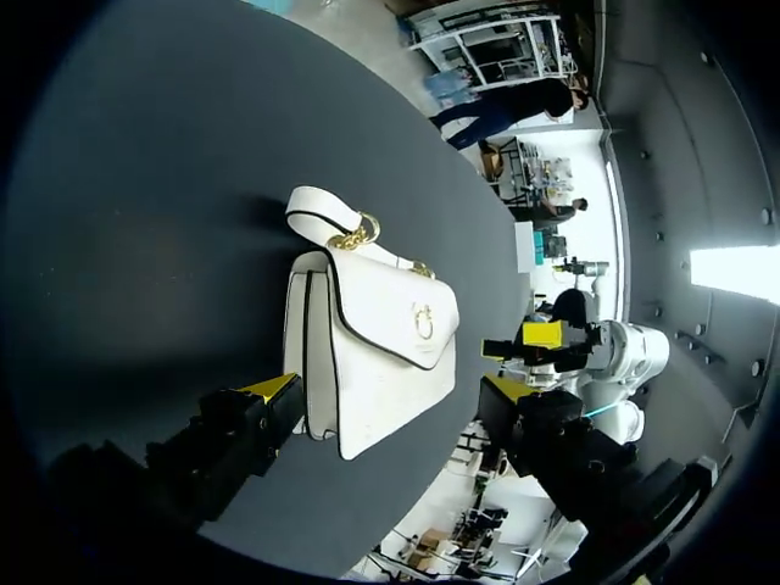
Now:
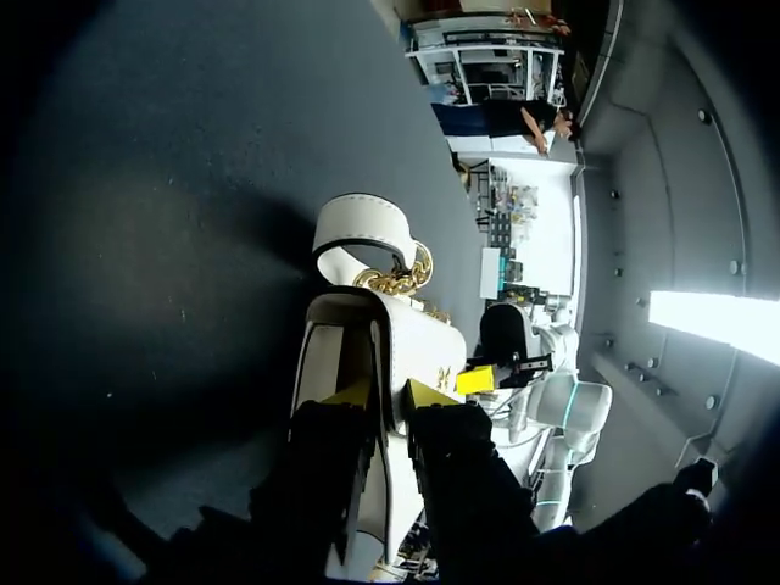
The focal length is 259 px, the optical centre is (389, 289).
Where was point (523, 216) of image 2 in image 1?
[559, 189]
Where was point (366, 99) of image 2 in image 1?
[326, 111]
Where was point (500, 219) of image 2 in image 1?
[537, 196]
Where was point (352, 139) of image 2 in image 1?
[317, 143]
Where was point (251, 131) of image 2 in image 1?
[242, 155]
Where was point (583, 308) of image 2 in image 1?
[629, 278]
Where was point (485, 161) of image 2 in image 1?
[513, 139]
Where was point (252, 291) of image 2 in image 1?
[252, 240]
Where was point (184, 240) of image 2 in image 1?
[213, 214]
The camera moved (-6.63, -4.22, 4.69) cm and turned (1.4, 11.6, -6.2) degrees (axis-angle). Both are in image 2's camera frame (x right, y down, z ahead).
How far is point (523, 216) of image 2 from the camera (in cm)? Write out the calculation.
Match in image 1: (559, 189)
Lens distortion: too large to triangulate
Estimated depth ≈ 485.1 cm
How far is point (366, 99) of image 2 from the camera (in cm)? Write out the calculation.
Match in image 1: (326, 111)
Lens distortion: too large to triangulate
Estimated depth ≈ 14.5 cm
